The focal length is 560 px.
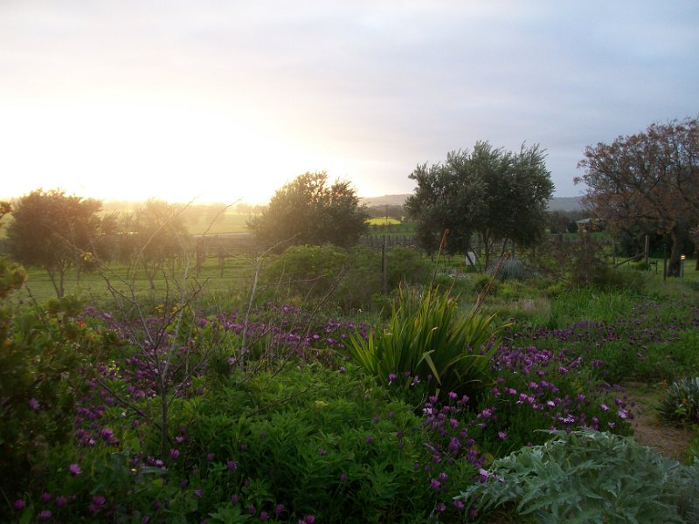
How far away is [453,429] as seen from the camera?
3.65m

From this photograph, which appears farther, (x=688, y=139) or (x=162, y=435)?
(x=688, y=139)

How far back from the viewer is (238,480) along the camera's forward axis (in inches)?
108

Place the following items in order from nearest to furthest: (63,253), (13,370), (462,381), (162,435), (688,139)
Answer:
(13,370), (162,435), (462,381), (63,253), (688,139)

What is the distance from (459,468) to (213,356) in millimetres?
1757

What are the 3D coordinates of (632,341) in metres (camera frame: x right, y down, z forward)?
(3.68, 1.04, 7.27)

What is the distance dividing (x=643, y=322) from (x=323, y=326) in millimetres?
5214

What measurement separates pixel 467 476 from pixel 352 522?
0.70m

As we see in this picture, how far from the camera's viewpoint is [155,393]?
142 inches

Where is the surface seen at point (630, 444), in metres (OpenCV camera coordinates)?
(1.51, 0.98, 3.00)

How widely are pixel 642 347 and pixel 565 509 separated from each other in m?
5.06

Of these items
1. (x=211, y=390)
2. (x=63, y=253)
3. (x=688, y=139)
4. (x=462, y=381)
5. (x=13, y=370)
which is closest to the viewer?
(x=13, y=370)

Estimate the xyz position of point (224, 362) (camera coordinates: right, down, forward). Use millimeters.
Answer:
(-846, 681, 3764)

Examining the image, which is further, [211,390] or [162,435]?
[211,390]

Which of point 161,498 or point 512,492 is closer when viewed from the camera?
point 161,498

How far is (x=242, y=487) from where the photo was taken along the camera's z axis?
2607 millimetres

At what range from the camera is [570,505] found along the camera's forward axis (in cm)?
262

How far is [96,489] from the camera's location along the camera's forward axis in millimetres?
2012

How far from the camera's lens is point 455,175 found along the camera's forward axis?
25.7 m

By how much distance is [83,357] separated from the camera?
2619 millimetres

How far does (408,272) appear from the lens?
44.5 ft

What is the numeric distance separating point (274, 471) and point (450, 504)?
100 cm

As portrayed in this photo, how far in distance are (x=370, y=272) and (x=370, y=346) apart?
23.7 feet
